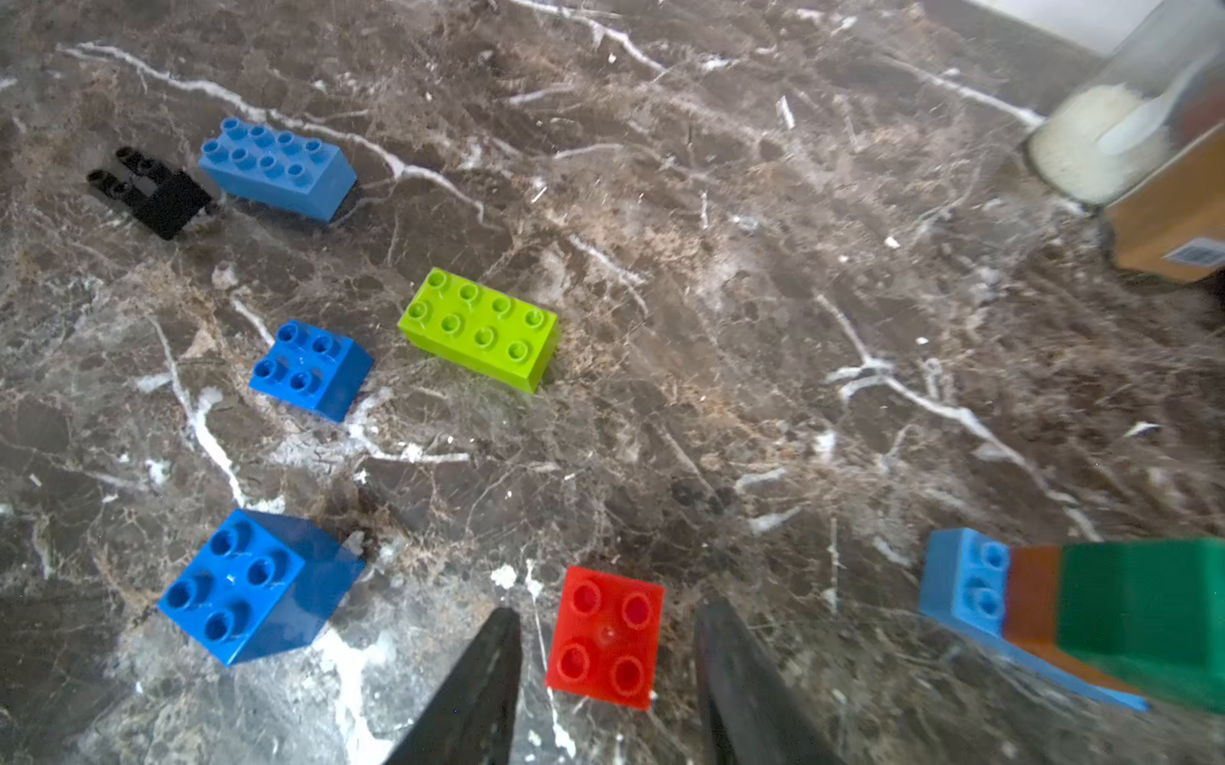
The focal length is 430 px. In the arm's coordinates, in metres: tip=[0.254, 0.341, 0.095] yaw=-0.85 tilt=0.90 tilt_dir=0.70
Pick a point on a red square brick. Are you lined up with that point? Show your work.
Red square brick: at (606, 639)
Where the gripper would land if it went straight down: (609, 616)
Error right in the picture ≈ -0.001 m
Error up in the picture ≈ -0.006 m
Picture right, in the arm's axes = (cos(yaw), sin(yaw)) = (cos(-0.85), sin(-0.85)) = (0.660, -0.751)
Picture up, in the arm's axes = (-sin(yaw), cos(yaw)) = (0.751, 0.660)
Move = error right × picture right + error up × picture up = -0.001 × (0.660, -0.751) + (-0.006) × (0.751, 0.660) = (-0.005, -0.003) m
New position = tip + move = (0.254, 0.341) + (-0.005, -0.003) = (0.249, 0.338) m
Length of the move = √((-0.005)² + (-0.003)²) = 0.006 m
Lined up (within 0.02 m)? 0.006 < 0.02, so yes
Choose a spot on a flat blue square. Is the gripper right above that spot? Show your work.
Flat blue square: at (309, 366)
Where the gripper would land if it went straight down: (609, 616)
Error right in the picture ≈ -0.127 m
Error up in the picture ≈ 0.086 m
Picture right, in the arm's axes = (cos(yaw), sin(yaw)) = (cos(-0.85), sin(-0.85)) = (0.660, -0.751)
Picture up, in the arm's axes = (-sin(yaw), cos(yaw)) = (0.751, 0.660)
Move = error right × picture right + error up × picture up = -0.127 × (0.660, -0.751) + 0.086 × (0.751, 0.660) = (-0.019, 0.152) m
New position = tip + move = (0.254, 0.341) + (-0.019, 0.152) = (0.235, 0.493) m
Length of the move = √((-0.019)² + 0.152²) = 0.153 m
Lined up (within 0.02 m)? 0.153 ≥ 0.02, so no
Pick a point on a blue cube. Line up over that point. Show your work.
Blue cube: at (254, 587)
Where the gripper would land if it went straight down: (609, 616)
Error right in the picture ≈ -0.108 m
Error up in the picture ≈ 0.007 m
Picture right, in the arm's axes = (cos(yaw), sin(yaw)) = (cos(-0.85), sin(-0.85)) = (0.660, -0.751)
Picture up, in the arm's axes = (-sin(yaw), cos(yaw)) = (0.751, 0.660)
Move = error right × picture right + error up × picture up = -0.108 × (0.660, -0.751) + 0.007 × (0.751, 0.660) = (-0.066, 0.086) m
New position = tip + move = (0.254, 0.341) + (-0.066, 0.086) = (0.188, 0.427) m
Length of the move = √((-0.066)² + 0.086²) = 0.108 m
Lined up before moving (within 0.02 m)? 0.108 ≥ 0.02, so no
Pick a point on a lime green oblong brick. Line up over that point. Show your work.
Lime green oblong brick: at (481, 327)
Where the gripper would land if it went straight down: (609, 616)
Error right in the picture ≈ -0.056 m
Error up in the picture ≈ 0.103 m
Picture right, in the arm's axes = (cos(yaw), sin(yaw)) = (cos(-0.85), sin(-0.85)) = (0.660, -0.751)
Picture up, in the arm's axes = (-sin(yaw), cos(yaw)) = (0.751, 0.660)
Move = error right × picture right + error up × picture up = -0.056 × (0.660, -0.751) + 0.103 × (0.751, 0.660) = (0.040, 0.110) m
New position = tip + move = (0.254, 0.341) + (0.040, 0.110) = (0.294, 0.451) m
Length of the move = √(0.040² + 0.110²) = 0.117 m
Lined up before moving (within 0.02 m)? 0.117 ≥ 0.02, so no
